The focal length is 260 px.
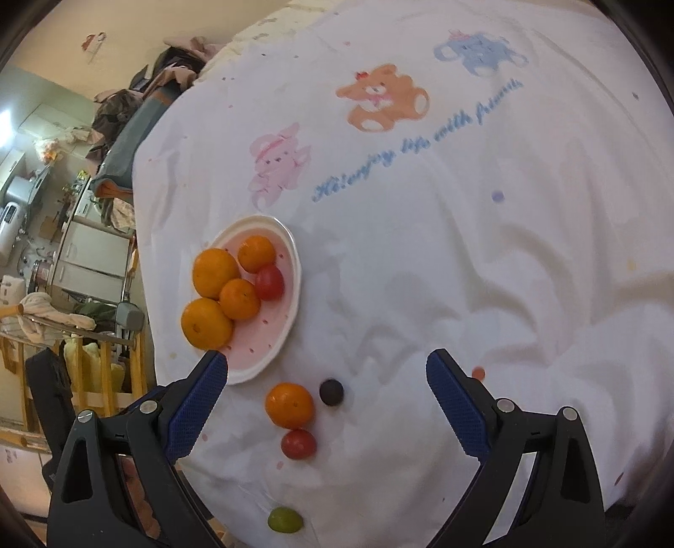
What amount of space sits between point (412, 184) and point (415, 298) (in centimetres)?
10.2

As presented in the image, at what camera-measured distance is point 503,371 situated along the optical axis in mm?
137

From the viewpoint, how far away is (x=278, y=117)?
35.4cm

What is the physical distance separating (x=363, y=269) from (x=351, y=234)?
1.42 inches

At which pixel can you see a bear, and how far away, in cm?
(379,96), 25.6 cm

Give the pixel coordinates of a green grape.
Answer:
(284, 520)

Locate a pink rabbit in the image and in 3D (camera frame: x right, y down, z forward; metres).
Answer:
(276, 162), at (-0.069, -0.161, 0.326)

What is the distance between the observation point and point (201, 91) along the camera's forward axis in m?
0.537

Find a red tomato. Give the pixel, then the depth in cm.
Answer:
(298, 444), 18.7 cm

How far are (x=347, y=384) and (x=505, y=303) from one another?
5.48 inches

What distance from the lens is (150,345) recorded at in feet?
4.786

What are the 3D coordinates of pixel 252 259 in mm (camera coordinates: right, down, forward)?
(-79, -22, 268)

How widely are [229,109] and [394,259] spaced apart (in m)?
0.479

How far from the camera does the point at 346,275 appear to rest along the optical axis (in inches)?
9.03

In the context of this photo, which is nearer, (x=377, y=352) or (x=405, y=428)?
(x=405, y=428)

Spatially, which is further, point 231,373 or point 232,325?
point 232,325

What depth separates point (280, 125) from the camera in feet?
1.134

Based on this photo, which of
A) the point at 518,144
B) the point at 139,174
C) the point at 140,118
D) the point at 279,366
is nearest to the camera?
the point at 518,144

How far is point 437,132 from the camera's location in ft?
0.682

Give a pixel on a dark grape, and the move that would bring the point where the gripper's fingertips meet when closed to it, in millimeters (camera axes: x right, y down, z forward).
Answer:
(331,392), offset (3, 56, 71)

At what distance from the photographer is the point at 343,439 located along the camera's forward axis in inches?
7.28

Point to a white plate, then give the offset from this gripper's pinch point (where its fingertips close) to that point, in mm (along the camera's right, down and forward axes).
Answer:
(295, 304), offset (-29, -16, 96)

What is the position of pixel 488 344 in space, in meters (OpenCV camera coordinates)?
(0.111, 0.044, 0.150)
